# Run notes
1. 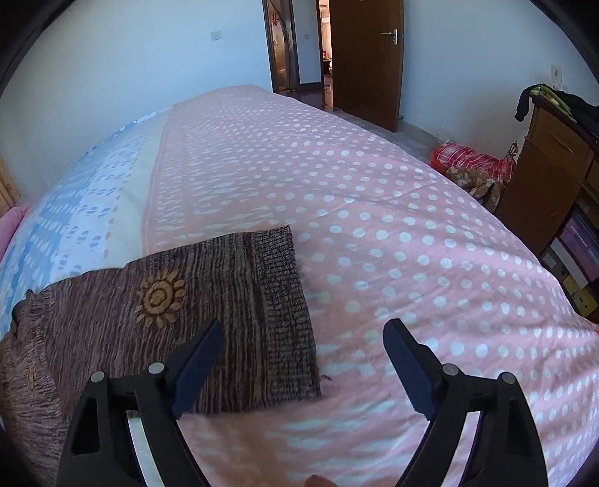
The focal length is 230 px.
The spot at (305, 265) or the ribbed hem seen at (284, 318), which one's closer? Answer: The closer one is the ribbed hem seen at (284, 318).
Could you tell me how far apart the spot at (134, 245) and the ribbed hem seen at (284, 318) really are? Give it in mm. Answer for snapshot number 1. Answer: It's about 197 millimeters.
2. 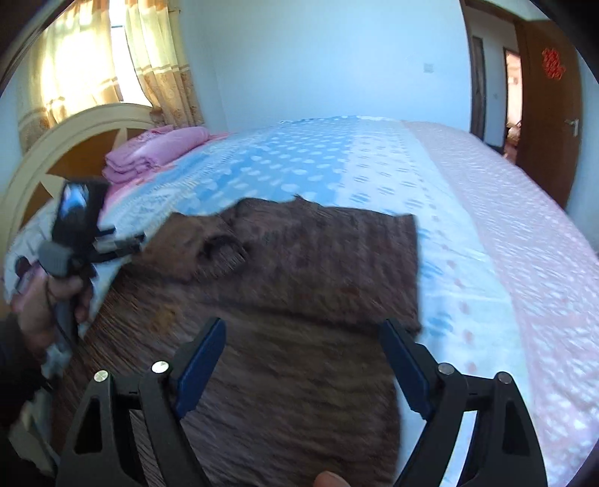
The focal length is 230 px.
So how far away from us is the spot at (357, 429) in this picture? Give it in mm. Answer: 123 millimeters or so.
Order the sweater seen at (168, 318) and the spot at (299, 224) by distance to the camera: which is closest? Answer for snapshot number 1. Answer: The sweater seen at (168, 318) is nearer the lens.
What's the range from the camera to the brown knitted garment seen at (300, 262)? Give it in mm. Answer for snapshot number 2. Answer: Estimated at 251 millimeters.
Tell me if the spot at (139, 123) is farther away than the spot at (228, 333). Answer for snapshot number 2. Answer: yep
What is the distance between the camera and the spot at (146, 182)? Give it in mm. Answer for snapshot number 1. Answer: It's roughly 299 millimeters from the lens.
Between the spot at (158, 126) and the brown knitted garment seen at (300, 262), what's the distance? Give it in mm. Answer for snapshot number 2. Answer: Best guess: 1644 millimeters.
